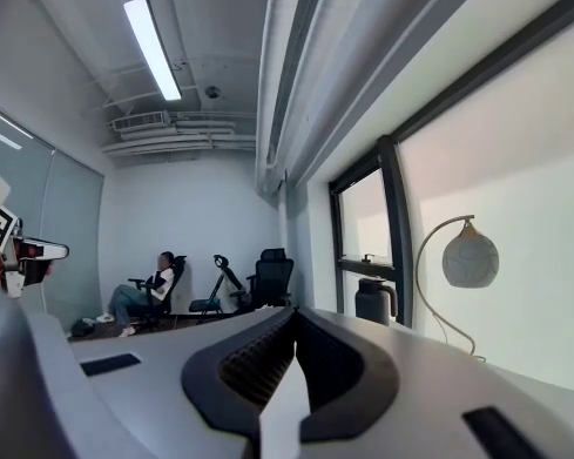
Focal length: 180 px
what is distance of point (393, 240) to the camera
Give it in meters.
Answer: 0.98 meters.
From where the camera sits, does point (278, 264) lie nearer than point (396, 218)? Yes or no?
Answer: No.
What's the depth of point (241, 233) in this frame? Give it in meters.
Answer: 2.73 meters.
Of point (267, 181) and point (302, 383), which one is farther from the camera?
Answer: Point (267, 181).
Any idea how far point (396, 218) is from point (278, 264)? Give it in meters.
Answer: 1.54 meters.
